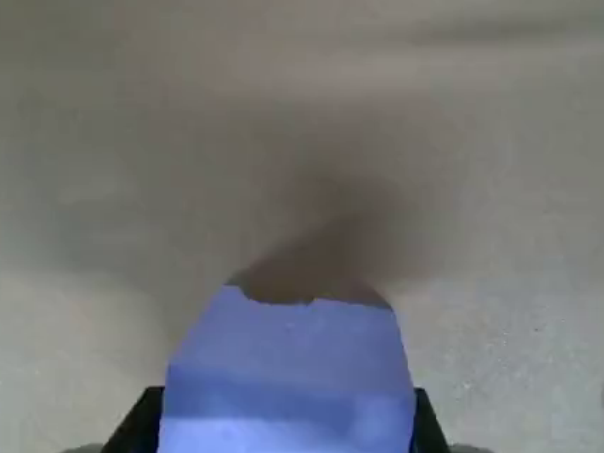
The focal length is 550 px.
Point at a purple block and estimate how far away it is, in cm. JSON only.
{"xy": [291, 397], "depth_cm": 12.0}
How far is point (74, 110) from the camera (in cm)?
17.2
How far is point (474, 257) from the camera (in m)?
0.177
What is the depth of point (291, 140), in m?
0.172
